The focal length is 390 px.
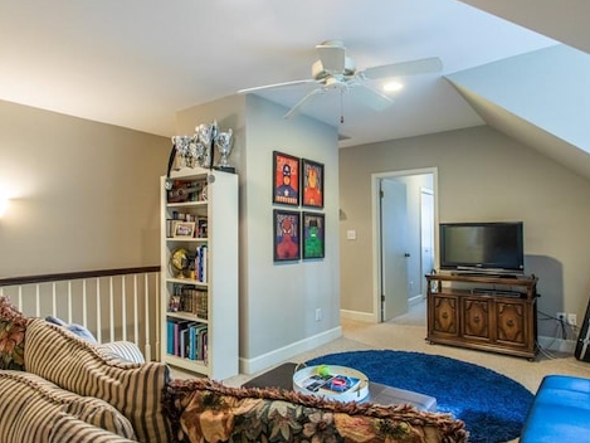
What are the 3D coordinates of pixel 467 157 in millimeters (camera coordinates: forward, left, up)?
(4646, -2036, 756)

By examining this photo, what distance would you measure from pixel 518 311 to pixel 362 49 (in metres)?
2.90

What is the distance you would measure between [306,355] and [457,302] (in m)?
1.69

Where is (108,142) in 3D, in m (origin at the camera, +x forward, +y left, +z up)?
(4.21, 2.06, 0.87)

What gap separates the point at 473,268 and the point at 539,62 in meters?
2.21

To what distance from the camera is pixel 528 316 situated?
3.77m

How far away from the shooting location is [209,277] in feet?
10.4

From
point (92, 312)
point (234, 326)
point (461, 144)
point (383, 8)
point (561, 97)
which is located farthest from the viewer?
point (461, 144)

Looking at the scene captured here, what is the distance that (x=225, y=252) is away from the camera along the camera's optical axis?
3.26 m

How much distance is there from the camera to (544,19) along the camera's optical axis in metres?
1.36

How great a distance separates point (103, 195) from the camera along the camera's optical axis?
4.16 meters

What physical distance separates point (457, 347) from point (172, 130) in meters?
3.95

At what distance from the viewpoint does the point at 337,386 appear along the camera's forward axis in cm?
193

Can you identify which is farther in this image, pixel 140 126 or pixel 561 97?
pixel 140 126

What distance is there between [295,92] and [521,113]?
5.79 ft

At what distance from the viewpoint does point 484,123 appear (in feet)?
14.6

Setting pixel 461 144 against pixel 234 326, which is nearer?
pixel 234 326

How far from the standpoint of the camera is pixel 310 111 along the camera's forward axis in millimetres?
3945

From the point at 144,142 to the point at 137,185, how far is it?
53 cm

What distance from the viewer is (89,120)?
4031 mm

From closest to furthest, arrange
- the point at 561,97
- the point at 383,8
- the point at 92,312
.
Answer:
1. the point at 383,8
2. the point at 561,97
3. the point at 92,312

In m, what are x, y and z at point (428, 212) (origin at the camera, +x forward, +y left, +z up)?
(6.97, -2.36, 0.17)

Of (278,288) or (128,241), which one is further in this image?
(128,241)
